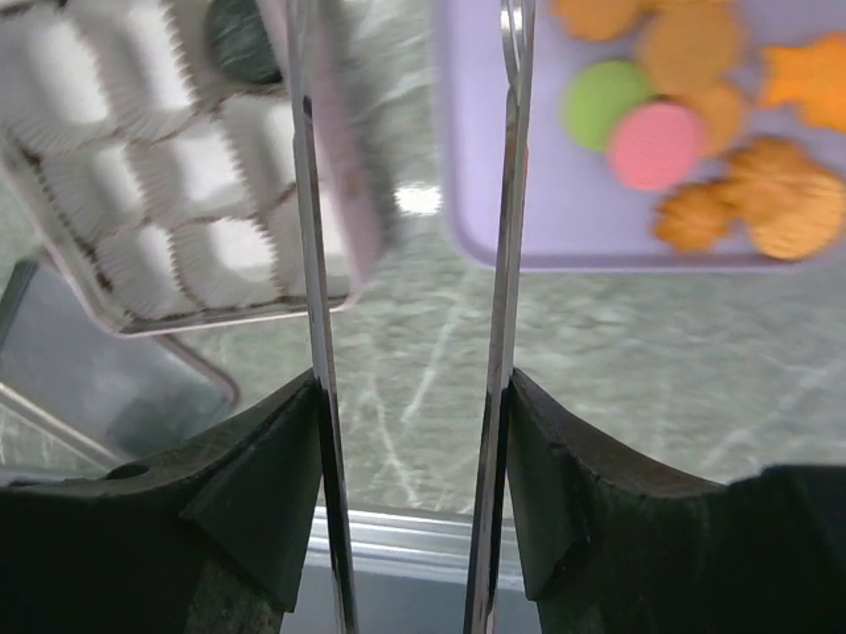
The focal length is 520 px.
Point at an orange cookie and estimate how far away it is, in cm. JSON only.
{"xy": [694, 40], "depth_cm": 22.6}
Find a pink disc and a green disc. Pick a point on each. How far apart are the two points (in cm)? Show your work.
Pink disc: pixel (658, 139), depth: about 25.5 cm
Green disc: pixel (606, 89), depth: about 25.4 cm
Difference across the image: about 3.6 cm
Depth difference = 25.5 - 25.4 = 0.1 cm
Straight-line distance = sqrt(difference across the image^2 + depth difference^2) = sqrt(3.6^2 + 0.1^2) = 3.6 cm
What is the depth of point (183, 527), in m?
0.063
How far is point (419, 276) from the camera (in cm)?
33.8
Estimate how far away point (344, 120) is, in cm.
28.7
